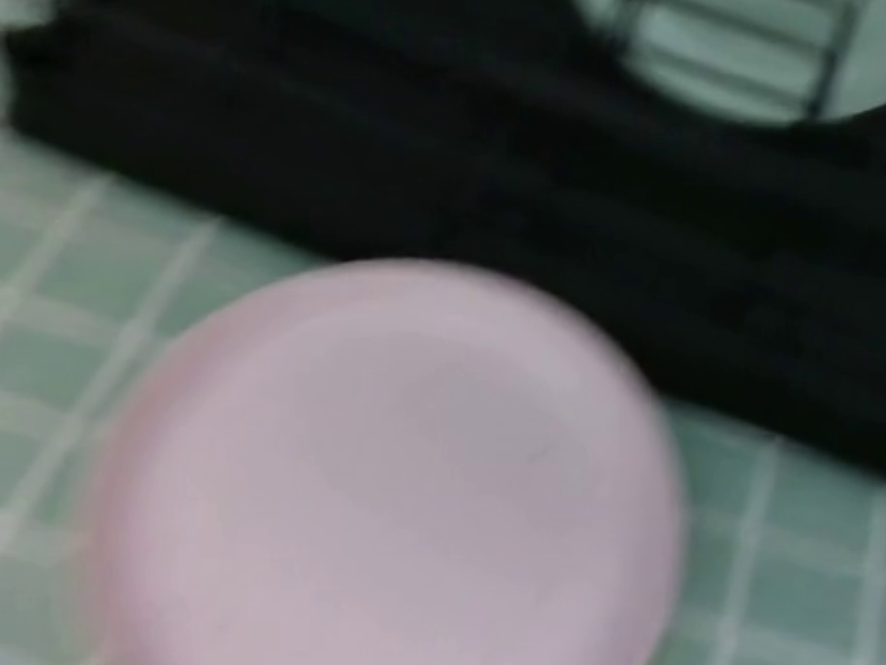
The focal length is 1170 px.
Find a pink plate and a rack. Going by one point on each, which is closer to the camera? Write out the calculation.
Pink plate: pixel (384, 514), depth ≈ 40.6 cm
Rack: pixel (303, 59), depth ≈ 52.0 cm
Depths: 40.6 < 52.0
Answer: pink plate
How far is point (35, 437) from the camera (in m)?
0.401
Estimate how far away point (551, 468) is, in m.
0.428
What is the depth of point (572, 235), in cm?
48.7
